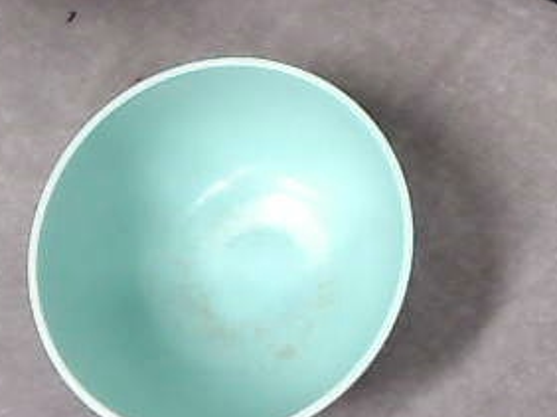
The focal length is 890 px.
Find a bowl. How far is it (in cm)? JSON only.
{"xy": [220, 236], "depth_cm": 32.0}
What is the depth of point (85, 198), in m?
0.293
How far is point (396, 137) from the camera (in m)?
0.316
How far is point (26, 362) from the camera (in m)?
0.336
